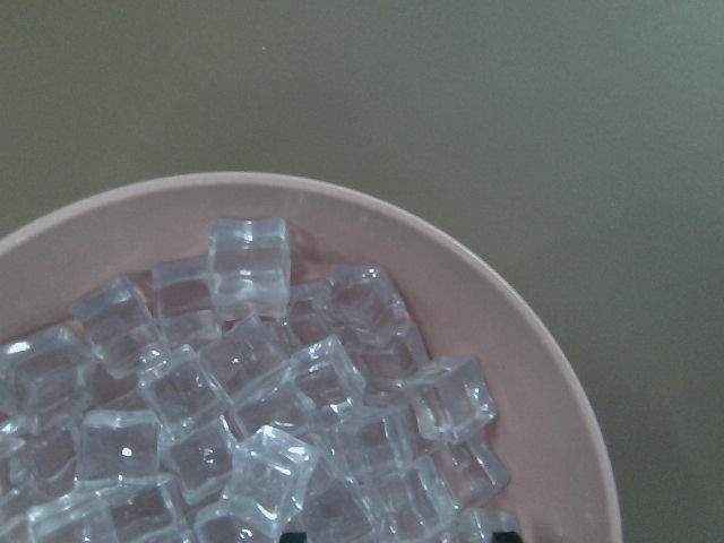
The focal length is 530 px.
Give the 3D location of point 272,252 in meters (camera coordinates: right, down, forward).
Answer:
(-0.027, -0.007, 0.158)

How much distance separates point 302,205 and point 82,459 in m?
0.102

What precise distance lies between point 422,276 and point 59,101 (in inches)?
7.11

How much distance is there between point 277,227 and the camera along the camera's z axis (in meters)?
0.157

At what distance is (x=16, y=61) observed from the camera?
0.748 ft

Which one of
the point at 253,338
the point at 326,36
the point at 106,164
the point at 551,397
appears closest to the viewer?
the point at 551,397

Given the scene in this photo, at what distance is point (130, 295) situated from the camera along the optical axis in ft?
0.538

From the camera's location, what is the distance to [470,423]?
171mm

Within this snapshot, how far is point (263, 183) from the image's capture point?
0.135m

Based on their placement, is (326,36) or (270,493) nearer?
(270,493)

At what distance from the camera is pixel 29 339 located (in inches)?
5.91

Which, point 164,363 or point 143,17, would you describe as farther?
point 143,17

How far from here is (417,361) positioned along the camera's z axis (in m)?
0.183

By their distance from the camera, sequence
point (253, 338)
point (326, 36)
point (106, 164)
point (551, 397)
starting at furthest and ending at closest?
point (326, 36) > point (106, 164) > point (253, 338) > point (551, 397)

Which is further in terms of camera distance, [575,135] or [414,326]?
[575,135]

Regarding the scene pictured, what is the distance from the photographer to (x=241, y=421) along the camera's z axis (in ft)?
0.562

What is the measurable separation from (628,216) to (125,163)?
237 millimetres

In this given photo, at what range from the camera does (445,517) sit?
172mm

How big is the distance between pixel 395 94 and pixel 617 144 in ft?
0.375

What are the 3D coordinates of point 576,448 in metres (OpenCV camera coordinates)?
(0.060, 0.049, 0.148)

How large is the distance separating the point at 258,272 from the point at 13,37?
17.4 centimetres

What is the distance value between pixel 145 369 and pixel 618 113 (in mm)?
247

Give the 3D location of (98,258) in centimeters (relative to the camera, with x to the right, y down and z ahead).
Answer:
(-7.4, -0.5, 14.8)
